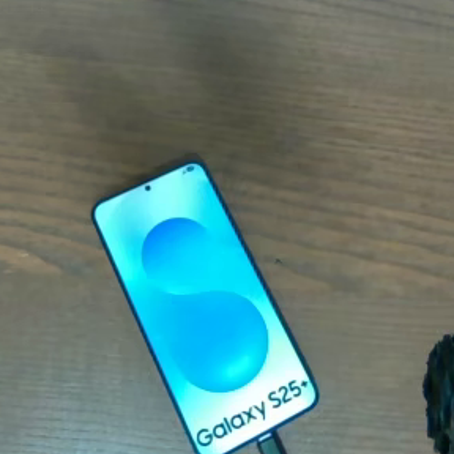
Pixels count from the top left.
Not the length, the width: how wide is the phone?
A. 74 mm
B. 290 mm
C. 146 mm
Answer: A.
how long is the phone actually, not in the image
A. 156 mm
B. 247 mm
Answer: A.
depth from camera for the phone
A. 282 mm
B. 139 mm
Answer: A.
